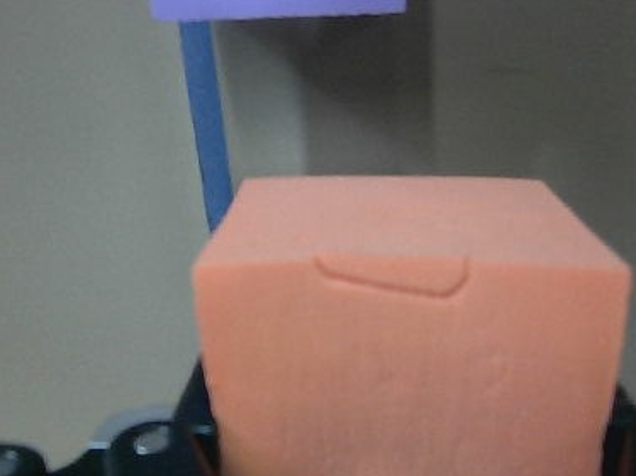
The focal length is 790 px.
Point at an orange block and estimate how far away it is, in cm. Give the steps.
Pixel: (412, 334)
Edge pixels: (206, 374), (616, 374)
Size in pixels = 616 - 206 = 410 px
Actual size: about 5.9 cm
Distance from the camera = focal length * actual size / size in pixels = 790 * 5.9 / 410 = 11.4 cm
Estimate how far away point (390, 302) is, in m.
0.112
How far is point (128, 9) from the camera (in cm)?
24.2
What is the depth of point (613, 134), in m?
0.243
